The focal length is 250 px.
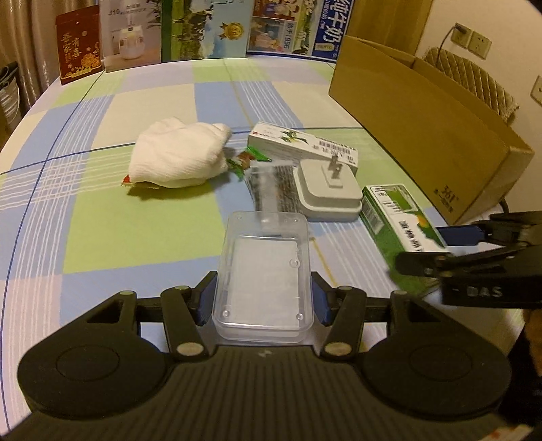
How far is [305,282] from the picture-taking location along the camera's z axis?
0.134 m

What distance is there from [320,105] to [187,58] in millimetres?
329

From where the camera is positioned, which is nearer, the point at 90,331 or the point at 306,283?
the point at 90,331

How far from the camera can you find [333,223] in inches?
9.23

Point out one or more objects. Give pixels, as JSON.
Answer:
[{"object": "clear case", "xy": [264, 277]}]

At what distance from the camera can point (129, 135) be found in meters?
0.283

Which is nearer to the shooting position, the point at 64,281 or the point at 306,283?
the point at 306,283

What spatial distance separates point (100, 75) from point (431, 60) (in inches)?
41.77

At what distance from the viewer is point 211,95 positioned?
0.373m

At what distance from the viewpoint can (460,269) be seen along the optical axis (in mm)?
118

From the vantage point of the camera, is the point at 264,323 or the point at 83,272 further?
the point at 83,272

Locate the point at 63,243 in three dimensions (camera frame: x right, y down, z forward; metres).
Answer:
(-0.182, 0.025, 0.174)

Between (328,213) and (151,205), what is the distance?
6.37 inches

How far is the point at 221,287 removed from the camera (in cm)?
13.1

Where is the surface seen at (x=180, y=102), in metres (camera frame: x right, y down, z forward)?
(-0.131, -0.174, 0.348)

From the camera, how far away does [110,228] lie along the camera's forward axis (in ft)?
0.639

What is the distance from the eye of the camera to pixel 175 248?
194 millimetres

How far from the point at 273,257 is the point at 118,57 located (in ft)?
1.822
